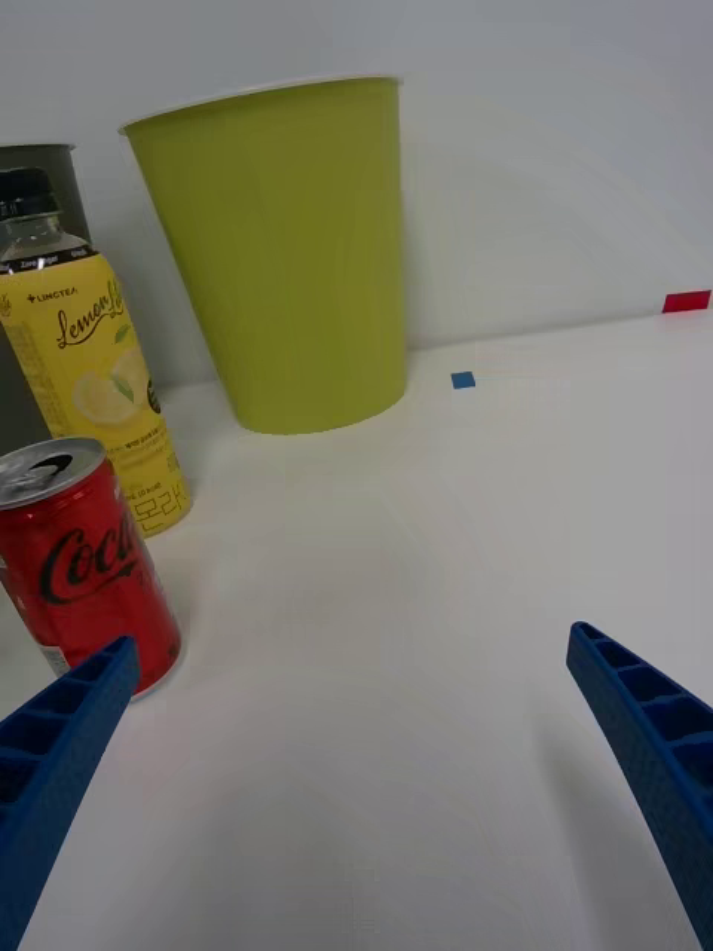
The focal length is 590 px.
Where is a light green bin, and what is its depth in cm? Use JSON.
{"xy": [282, 253], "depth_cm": 39.0}
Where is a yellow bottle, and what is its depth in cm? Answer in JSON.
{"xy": [91, 376], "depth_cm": 31.0}
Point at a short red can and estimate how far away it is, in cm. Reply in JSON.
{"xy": [88, 568], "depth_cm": 21.3}
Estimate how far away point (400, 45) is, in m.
0.48
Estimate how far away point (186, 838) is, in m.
0.19
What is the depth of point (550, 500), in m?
0.33
